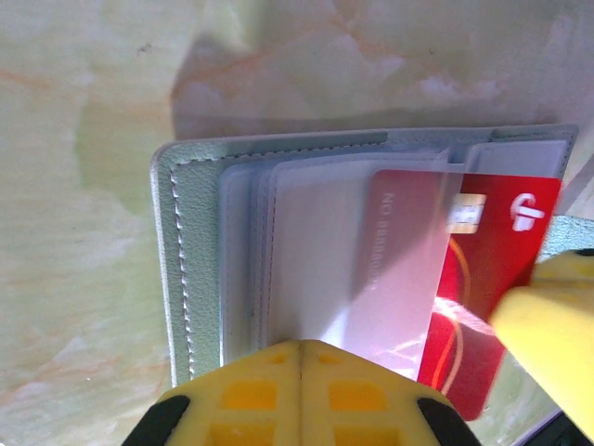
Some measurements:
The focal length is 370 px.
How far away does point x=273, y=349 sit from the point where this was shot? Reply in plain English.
The range from the camera to point x=273, y=349 is 84 millimeters.
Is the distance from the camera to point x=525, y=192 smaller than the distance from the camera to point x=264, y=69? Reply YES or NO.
NO
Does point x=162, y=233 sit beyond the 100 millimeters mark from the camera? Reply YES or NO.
NO
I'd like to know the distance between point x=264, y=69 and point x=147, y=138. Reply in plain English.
Straight-line distance, point x=264, y=69 to point x=147, y=138: 27 millimeters.
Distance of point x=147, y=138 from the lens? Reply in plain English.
The z-distance from the camera to point x=147, y=138 is 66 millimeters.
